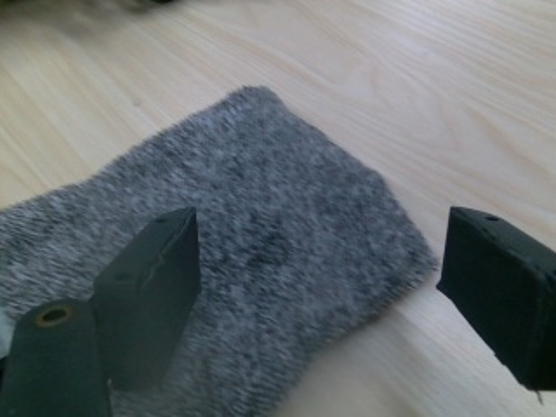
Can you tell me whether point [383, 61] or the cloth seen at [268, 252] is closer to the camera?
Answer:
The cloth seen at [268, 252].
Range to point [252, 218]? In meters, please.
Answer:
About 0.14 meters.
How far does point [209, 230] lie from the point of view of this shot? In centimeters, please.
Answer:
About 14 centimeters.
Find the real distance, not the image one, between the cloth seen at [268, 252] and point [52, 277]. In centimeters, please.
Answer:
About 7 centimeters.
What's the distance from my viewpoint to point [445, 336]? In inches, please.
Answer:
About 5 inches.
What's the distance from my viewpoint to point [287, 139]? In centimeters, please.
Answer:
About 16 centimeters.
